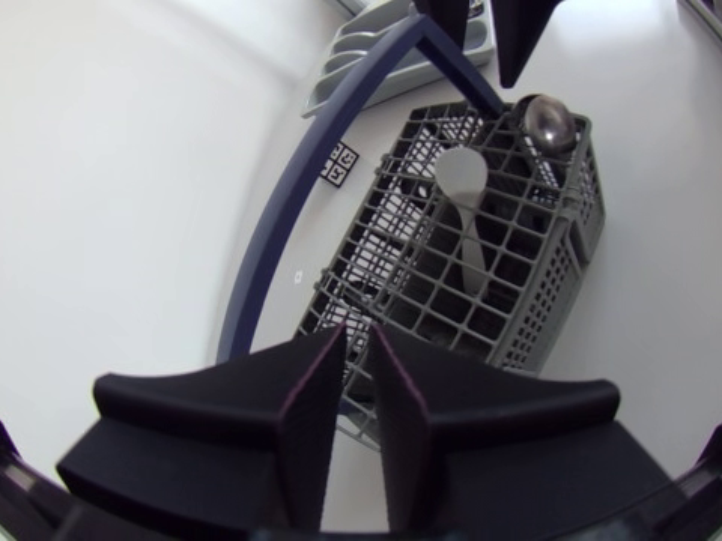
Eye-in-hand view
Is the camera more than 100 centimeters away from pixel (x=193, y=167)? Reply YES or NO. NO.
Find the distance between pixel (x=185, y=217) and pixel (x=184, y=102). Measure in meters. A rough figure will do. The distance is about 0.27 meters.
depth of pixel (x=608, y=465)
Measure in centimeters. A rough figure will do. 3 centimeters from the camera.
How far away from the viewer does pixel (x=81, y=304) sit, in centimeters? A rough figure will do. Somewhere near 47 centimeters.
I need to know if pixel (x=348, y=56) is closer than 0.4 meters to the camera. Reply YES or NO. NO.
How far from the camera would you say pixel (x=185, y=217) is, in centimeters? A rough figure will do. 64 centimeters.
